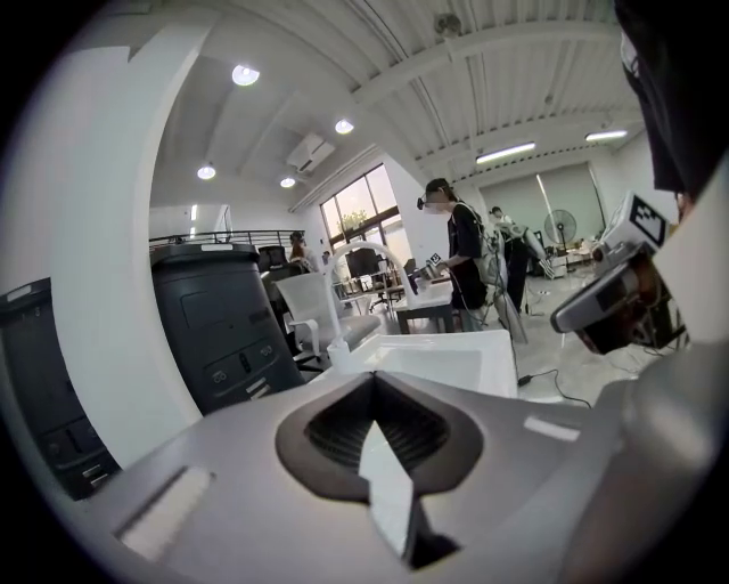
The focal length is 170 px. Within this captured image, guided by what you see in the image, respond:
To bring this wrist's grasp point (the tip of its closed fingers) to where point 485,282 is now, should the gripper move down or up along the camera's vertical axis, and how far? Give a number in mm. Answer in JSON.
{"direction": "up", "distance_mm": 101}

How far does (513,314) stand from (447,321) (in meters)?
0.398

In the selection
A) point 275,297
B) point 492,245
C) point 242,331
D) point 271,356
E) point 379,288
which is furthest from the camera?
point 379,288

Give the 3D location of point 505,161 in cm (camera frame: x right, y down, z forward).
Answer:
(319.7, -298.3, 273.3)

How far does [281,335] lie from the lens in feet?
2.619

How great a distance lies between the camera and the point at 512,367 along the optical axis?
0.904 feet

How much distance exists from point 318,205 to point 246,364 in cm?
666.7

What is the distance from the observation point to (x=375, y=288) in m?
3.078

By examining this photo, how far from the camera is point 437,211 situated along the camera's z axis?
1.066m

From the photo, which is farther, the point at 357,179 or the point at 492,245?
the point at 357,179

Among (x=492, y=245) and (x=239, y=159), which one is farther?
(x=239, y=159)

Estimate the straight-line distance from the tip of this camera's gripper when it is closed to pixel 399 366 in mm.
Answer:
490

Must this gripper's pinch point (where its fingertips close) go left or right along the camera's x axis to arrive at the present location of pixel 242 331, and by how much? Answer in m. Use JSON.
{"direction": "left", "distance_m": 0.509}

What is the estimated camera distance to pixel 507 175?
2976mm

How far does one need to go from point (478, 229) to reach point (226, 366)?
1357 mm

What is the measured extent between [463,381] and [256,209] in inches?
263.46

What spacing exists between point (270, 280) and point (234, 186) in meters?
5.608

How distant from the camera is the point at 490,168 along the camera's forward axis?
10.043 feet

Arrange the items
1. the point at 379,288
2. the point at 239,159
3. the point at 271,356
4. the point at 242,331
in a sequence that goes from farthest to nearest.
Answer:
1. the point at 239,159
2. the point at 379,288
3. the point at 271,356
4. the point at 242,331

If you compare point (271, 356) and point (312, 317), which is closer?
point (271, 356)

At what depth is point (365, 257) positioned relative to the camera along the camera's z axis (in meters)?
2.802

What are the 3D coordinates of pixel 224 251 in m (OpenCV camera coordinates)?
(-0.540, -0.148, 0.536)

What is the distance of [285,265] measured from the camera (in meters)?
1.222

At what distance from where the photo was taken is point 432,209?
107.4 cm

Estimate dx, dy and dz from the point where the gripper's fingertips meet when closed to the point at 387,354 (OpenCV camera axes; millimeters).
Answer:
(62, 157, 432)

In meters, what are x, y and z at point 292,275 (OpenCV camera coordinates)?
(-0.592, -0.119, 1.297)

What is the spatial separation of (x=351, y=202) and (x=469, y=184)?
12.249 feet
